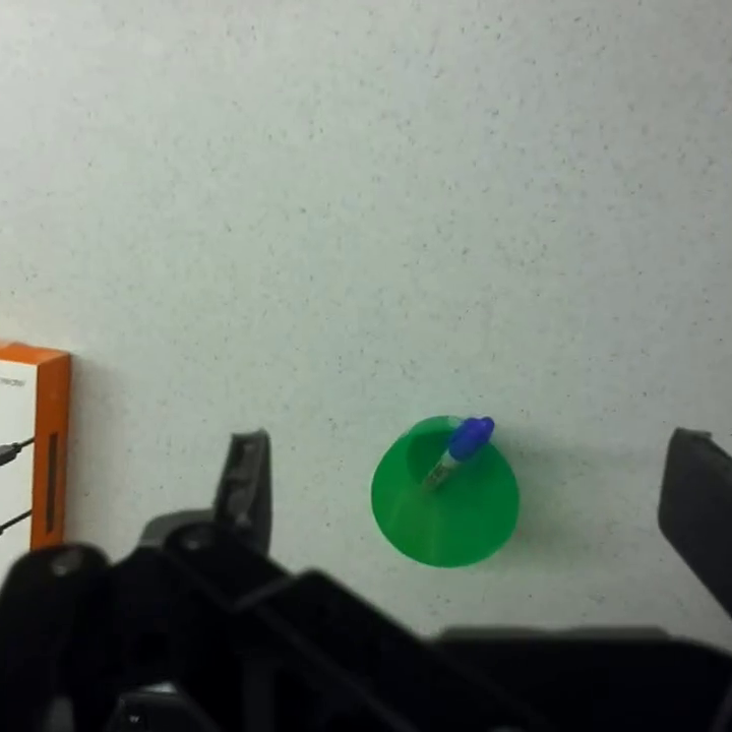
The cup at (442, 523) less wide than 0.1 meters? yes
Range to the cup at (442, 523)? 39.4 centimeters
